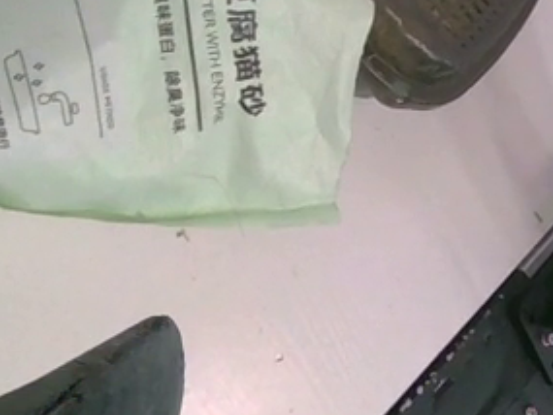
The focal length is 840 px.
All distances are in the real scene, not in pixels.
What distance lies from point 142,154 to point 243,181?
0.04 meters

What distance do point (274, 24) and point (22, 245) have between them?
150mm

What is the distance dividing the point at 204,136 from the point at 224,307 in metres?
0.15

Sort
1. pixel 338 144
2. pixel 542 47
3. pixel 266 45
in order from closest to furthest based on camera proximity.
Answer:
pixel 266 45, pixel 338 144, pixel 542 47

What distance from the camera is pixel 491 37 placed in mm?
467

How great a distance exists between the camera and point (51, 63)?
265 mm

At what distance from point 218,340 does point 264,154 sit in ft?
0.45

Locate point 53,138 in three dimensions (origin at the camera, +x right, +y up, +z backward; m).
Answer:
(-0.066, 0.021, -0.270)

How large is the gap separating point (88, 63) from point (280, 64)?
68mm

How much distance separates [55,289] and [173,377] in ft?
0.79

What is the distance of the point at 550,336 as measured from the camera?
0.56 meters

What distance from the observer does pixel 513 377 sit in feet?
1.78

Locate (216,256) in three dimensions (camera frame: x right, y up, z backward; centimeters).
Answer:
(-2.8, -2.5, -42.7)

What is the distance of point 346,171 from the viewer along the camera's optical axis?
1.593 ft

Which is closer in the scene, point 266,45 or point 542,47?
point 266,45

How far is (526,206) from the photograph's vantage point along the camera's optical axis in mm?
583

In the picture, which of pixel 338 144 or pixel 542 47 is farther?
pixel 542 47

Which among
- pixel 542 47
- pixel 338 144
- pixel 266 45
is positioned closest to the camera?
pixel 266 45

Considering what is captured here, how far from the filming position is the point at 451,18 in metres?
0.45

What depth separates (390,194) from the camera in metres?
0.51

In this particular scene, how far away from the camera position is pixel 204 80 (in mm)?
291

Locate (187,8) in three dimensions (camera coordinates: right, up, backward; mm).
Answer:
(-27, 64, -283)
